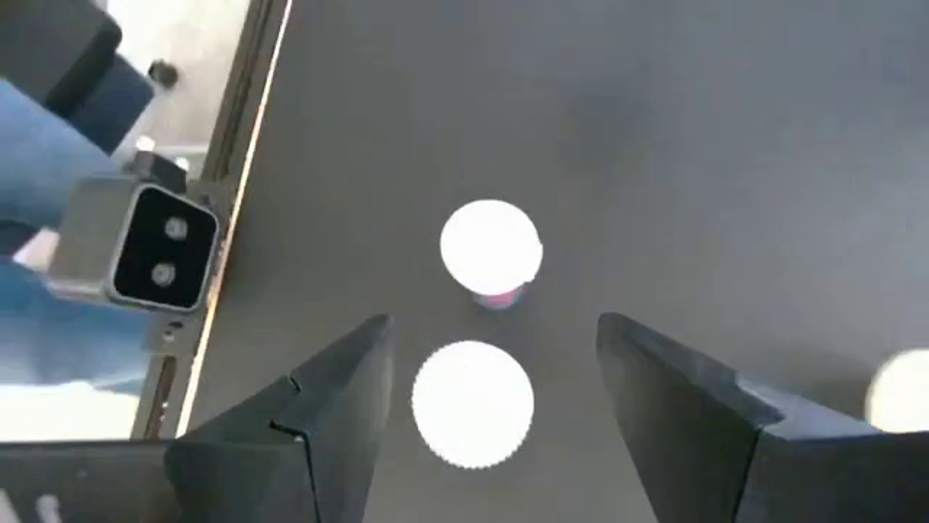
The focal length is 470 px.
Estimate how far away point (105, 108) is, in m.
0.803
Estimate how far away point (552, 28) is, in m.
0.221
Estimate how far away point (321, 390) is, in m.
0.071
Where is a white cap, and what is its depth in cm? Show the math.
Position in the image: (488, 241)
Edge pixels: (468, 203), (511, 289)
Size in the image = sqrt((511 - 468)^2 + (289 - 203)^2) = 96 px
Real size ≈ 2.8 cm
Depth = focal length * real size / size in the image = 470 * 2.8 / 96 = 13.7 cm
